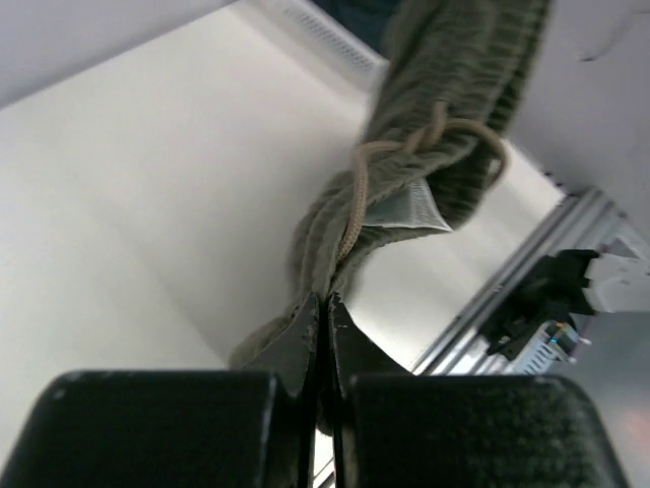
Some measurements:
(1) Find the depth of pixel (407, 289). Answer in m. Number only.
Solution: 0.630
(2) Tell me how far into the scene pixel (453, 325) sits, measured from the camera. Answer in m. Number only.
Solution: 0.625
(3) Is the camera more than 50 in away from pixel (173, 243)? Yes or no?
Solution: no
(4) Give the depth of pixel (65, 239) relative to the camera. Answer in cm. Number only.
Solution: 55.4
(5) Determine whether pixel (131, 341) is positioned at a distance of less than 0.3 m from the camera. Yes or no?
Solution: no
